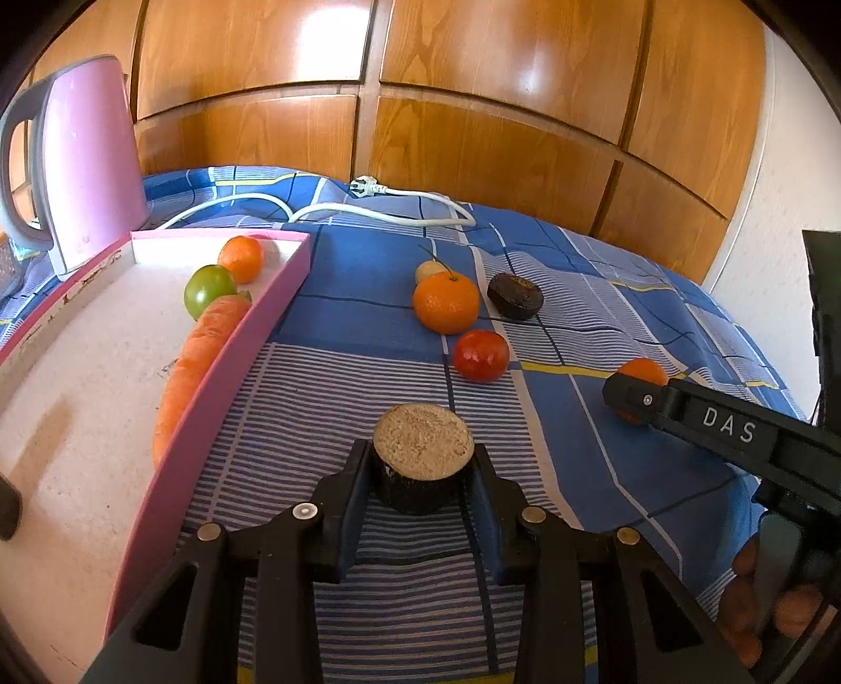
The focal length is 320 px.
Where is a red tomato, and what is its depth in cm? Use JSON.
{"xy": [480, 355], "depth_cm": 15.6}
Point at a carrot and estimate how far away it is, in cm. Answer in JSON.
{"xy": [197, 358], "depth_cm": 10.5}
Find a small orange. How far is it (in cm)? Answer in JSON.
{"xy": [240, 258], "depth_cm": 17.6}
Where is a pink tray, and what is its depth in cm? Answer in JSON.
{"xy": [247, 342], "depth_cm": 13.3}
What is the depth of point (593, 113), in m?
0.310
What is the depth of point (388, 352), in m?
0.173
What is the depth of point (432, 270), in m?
0.213
